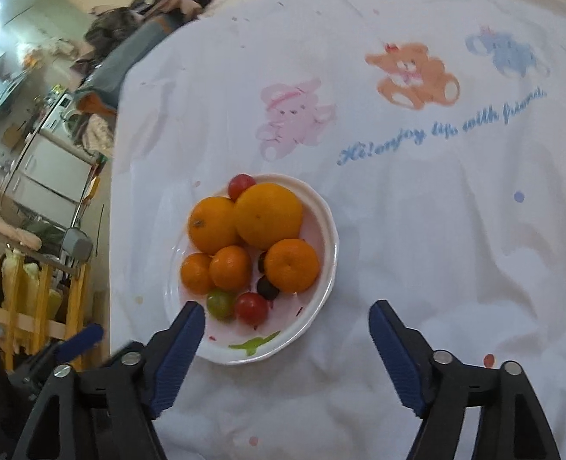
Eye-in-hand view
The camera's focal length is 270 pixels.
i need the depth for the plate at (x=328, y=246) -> 22.2 centimeters
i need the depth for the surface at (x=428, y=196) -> 20.2 centimeters
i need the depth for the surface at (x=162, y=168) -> 39.3 centimeters
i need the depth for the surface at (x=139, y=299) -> 29.7 centimeters
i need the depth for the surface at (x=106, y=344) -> 108.5 centimeters
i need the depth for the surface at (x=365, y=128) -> 26.1 centimeters
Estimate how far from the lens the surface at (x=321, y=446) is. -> 15.4 centimeters
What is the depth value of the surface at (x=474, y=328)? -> 14.7 centimeters
